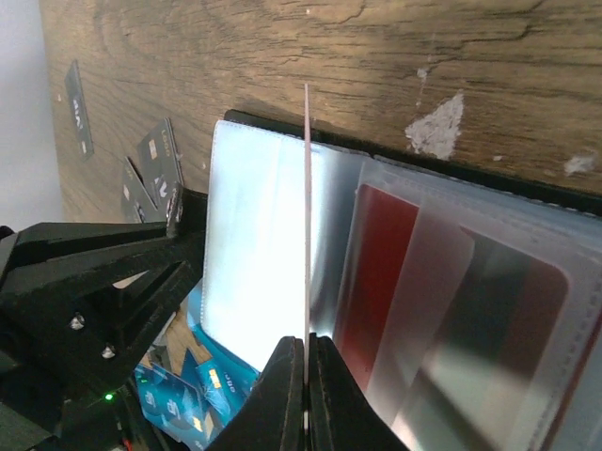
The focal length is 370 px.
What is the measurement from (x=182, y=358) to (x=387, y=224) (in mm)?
201

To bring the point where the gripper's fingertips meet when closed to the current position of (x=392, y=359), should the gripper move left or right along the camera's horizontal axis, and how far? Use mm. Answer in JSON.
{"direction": "right", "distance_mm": 24}

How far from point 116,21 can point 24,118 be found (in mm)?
339

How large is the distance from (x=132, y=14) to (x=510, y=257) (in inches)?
9.62

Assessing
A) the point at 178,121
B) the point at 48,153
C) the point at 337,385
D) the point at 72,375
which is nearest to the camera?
the point at 337,385

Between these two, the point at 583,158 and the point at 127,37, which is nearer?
the point at 583,158

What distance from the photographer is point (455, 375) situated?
87 millimetres

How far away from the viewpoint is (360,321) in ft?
0.36

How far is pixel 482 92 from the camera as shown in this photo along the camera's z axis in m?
0.08

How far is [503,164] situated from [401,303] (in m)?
0.04

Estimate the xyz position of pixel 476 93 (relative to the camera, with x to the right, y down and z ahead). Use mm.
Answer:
(40, -30, 83)

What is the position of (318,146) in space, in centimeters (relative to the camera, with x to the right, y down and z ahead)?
(0.6, -2.4, 11.2)

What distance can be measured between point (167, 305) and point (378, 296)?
10.7 centimetres

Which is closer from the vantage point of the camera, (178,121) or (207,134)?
(207,134)

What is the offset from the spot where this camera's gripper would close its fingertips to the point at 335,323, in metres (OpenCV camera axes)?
(0.010, -0.003, 0.023)

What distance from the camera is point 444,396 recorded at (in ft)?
0.29

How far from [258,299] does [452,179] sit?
8.6 centimetres

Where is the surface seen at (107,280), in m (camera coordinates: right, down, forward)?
(-0.077, 0.022, 0.146)

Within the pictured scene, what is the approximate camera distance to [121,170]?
0.923 ft

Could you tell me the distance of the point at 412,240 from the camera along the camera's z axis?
0.307 feet

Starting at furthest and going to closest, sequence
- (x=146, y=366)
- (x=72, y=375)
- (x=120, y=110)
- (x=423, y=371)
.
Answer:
(x=146, y=366) > (x=120, y=110) > (x=72, y=375) > (x=423, y=371)

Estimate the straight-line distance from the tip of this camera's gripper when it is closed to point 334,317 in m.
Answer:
0.03

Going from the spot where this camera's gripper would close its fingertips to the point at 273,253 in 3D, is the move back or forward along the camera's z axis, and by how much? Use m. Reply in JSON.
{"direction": "forward", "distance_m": 0.038}

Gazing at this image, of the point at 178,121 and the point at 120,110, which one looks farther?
the point at 120,110

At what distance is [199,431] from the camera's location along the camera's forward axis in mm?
243

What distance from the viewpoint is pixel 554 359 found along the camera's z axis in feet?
0.24

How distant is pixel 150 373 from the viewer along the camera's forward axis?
0.31m
